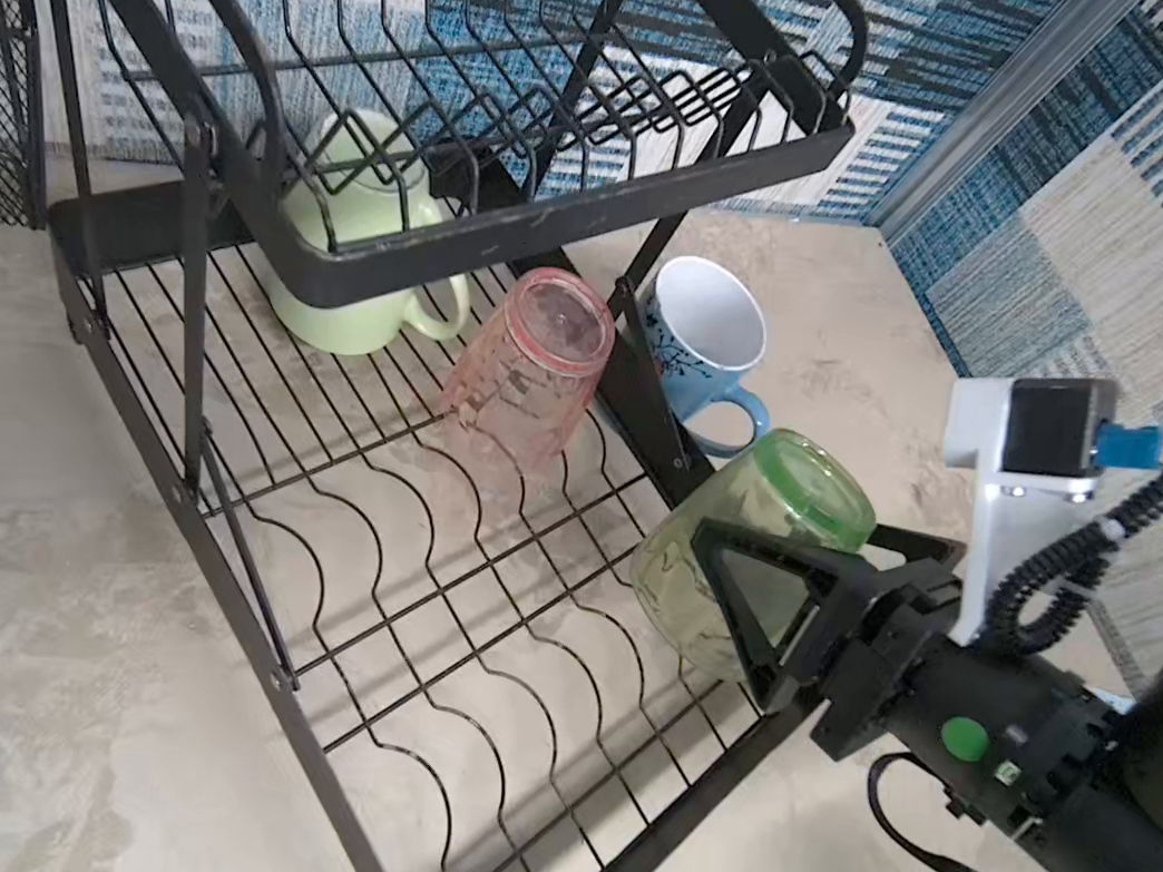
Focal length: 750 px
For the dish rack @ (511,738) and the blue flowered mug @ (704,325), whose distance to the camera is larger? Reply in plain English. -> Between the dish rack @ (511,738) and the blue flowered mug @ (704,325), the greater distance from the camera belongs to the blue flowered mug.
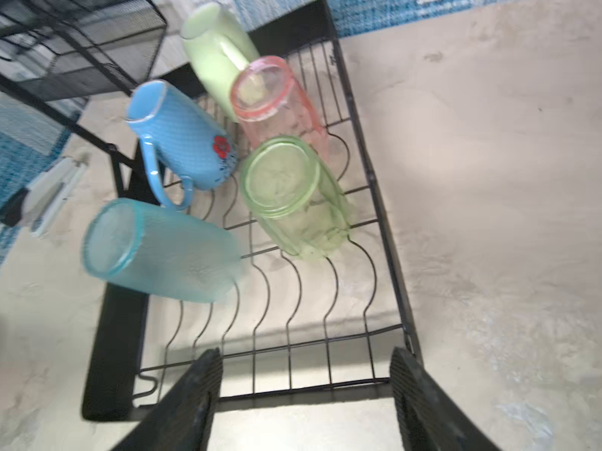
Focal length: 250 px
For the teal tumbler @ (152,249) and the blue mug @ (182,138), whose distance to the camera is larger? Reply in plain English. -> Between the teal tumbler @ (152,249) and the blue mug @ (182,138), the greater distance from the camera belongs to the blue mug.
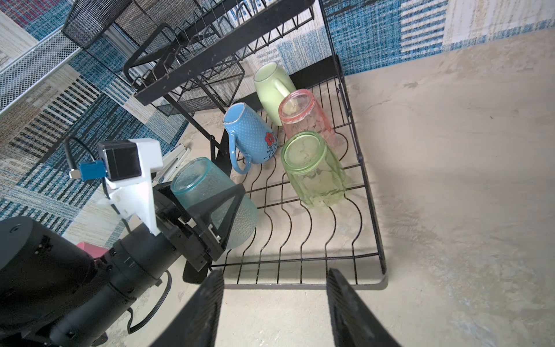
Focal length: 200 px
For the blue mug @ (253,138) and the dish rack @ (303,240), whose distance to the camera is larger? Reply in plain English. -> Between the blue mug @ (253,138) and the dish rack @ (303,240), the greater distance from the camera belongs to the blue mug.
